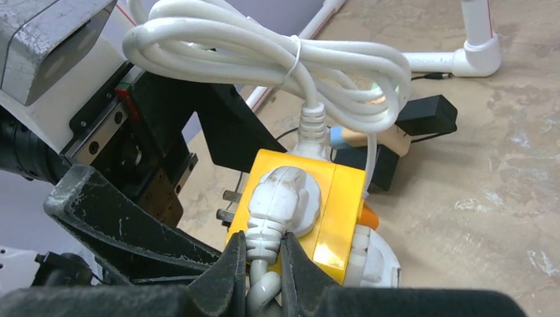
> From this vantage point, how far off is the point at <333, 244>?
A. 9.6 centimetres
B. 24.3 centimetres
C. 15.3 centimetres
C
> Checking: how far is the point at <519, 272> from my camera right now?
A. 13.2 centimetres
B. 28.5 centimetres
B
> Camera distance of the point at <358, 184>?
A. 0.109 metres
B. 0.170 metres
B
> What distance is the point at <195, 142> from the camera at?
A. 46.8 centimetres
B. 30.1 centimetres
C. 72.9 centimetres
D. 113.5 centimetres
C
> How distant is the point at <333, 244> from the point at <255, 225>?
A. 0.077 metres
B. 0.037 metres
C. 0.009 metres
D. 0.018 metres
B
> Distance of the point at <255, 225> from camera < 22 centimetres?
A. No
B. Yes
B
